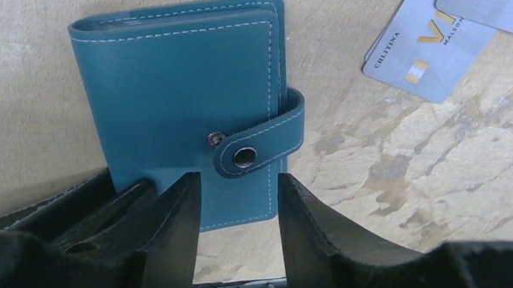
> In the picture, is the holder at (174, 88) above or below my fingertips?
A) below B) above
B
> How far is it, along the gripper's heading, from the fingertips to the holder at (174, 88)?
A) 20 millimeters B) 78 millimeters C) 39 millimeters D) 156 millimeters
A
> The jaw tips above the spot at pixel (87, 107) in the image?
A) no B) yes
A
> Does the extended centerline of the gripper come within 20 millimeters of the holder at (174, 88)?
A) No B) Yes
A
